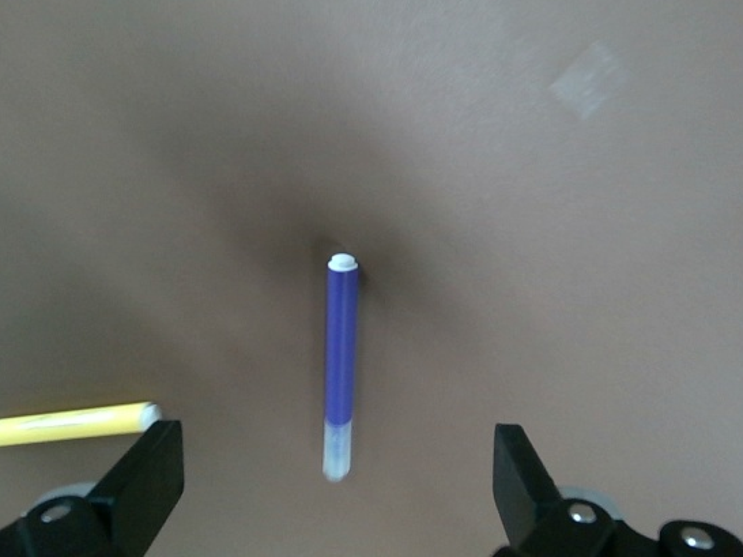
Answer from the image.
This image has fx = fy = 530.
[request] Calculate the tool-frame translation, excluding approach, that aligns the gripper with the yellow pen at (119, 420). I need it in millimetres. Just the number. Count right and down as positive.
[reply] -135, 55
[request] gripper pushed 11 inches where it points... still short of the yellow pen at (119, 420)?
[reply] No
